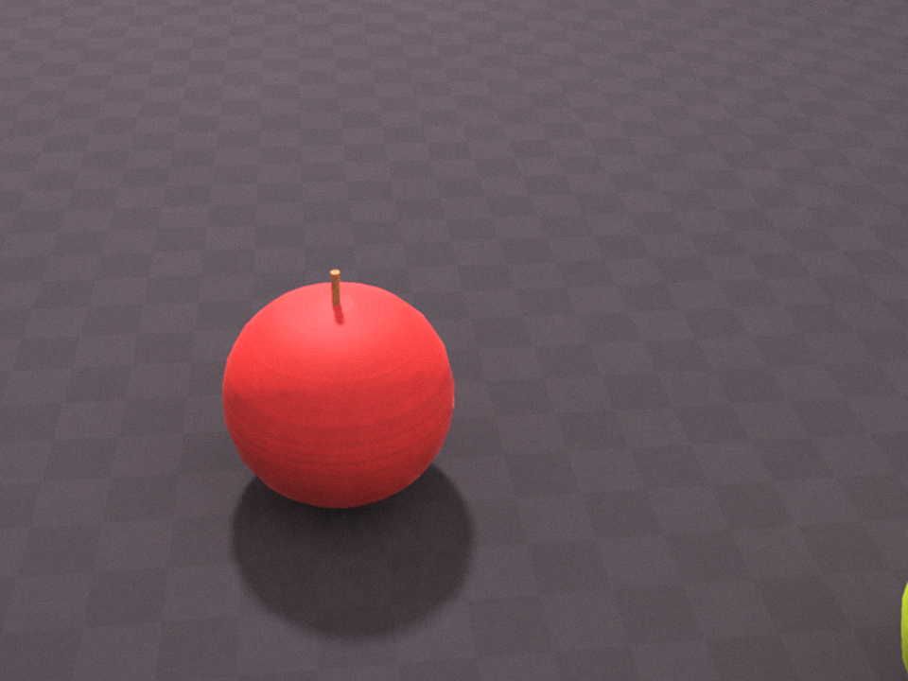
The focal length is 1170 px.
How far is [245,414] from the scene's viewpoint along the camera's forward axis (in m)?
0.32

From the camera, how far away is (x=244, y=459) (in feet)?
1.09

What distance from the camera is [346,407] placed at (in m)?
0.31

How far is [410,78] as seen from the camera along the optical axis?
646 millimetres

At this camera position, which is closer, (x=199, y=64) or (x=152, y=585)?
(x=152, y=585)

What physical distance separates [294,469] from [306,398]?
0.02m

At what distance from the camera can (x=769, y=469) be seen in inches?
14.53

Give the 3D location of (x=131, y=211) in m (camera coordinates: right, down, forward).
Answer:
(-0.139, -0.056, 0.505)

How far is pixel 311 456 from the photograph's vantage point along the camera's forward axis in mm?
314

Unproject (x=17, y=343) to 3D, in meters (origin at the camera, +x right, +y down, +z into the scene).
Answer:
(-0.156, 0.001, 0.418)

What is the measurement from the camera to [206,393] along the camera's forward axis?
39.5 cm

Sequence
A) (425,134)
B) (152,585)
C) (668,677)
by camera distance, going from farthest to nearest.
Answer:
(425,134) → (152,585) → (668,677)

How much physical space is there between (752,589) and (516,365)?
0.12m

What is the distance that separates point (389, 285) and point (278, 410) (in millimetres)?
153

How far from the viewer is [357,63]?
0.66 meters

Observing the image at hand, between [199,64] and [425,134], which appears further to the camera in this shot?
[199,64]

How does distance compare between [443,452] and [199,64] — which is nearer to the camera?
[443,452]

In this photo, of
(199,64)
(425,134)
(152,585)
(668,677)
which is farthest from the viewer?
(199,64)

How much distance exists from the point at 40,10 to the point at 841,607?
61.4cm

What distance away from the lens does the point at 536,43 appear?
701 mm

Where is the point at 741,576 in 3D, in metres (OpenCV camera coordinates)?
(0.081, 0.067, 0.329)

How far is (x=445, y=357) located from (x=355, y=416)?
3.8 cm

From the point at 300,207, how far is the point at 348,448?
0.22 m
